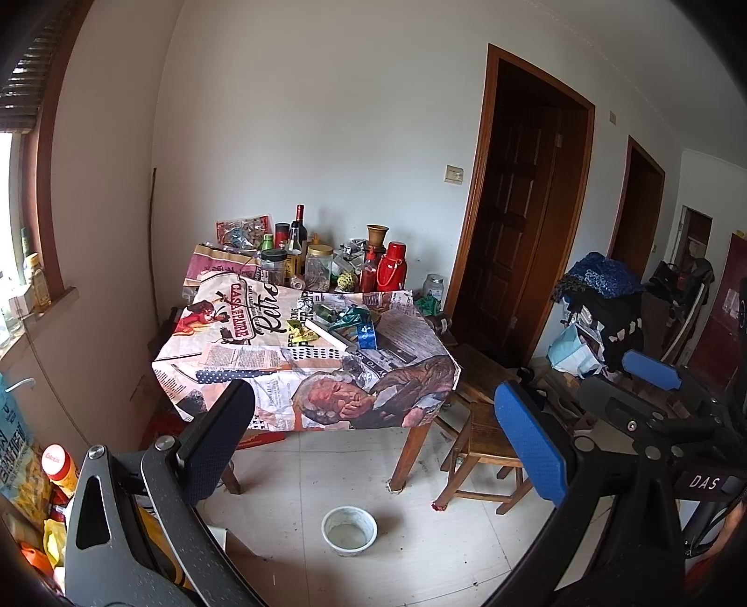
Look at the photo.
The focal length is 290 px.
* **the red flask at pixel (392, 266) major axis length (inches):** 6.8
* **the red flask at pixel (392, 266) z distance from camera (inches):** 39.7
* **width of the red flask at pixel (392, 266) (inches):** 4.1
